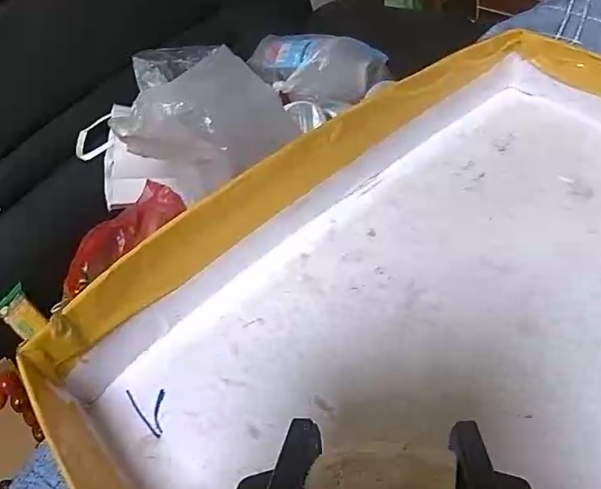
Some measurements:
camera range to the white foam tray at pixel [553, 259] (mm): 191
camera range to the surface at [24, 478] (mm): 166
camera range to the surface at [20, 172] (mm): 700
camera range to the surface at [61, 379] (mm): 155
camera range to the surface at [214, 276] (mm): 194
